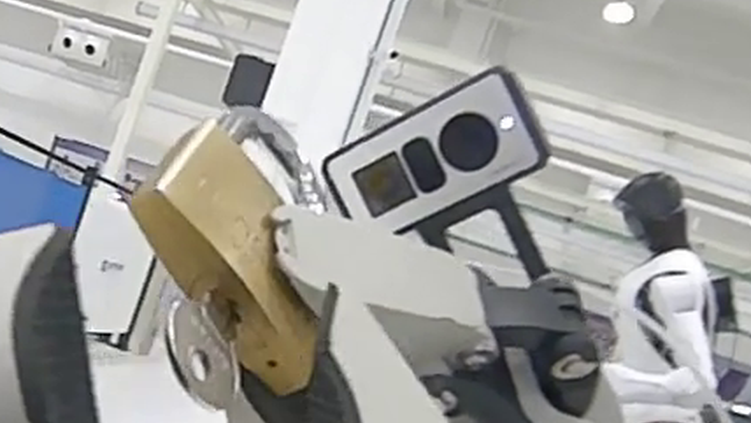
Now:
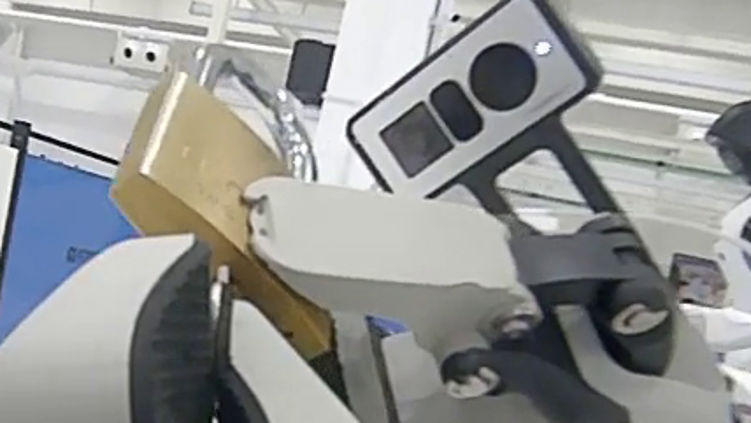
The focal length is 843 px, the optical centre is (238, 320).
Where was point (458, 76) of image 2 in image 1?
[430, 135]
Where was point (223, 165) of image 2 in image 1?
[234, 198]
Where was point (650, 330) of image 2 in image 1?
[580, 378]
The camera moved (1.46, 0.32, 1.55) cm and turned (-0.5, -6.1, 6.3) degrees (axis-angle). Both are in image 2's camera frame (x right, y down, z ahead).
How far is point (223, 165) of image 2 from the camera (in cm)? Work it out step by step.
Match in image 1: (234, 198)
Lens distortion: small
With the camera's turn undone = (234, 198) rotated by (0.5, 6.1, -6.3) degrees = (310, 186)
Parallax in x = 310 - 223 = 87 px
Pixels from centre = 310 - 238 = 72 px
Depth = (focal length × move right - pixels from centre × move ahead) / parallax = (843 × 1.46 - 72 × 1.55) / 87 = (1230.78 - 111.6) / 87 = 1119.18 / 87 = 12.9 cm
